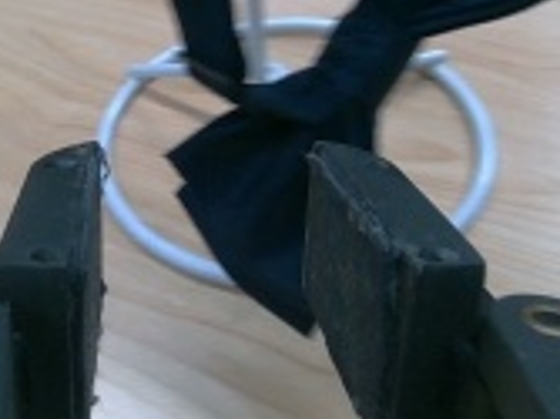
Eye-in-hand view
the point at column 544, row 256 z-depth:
23.1 cm
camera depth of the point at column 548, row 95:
27.9 cm
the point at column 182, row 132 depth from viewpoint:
26.7 cm
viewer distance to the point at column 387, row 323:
7.9 cm
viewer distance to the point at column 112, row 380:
20.1 cm
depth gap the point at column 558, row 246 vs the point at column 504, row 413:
16.3 cm
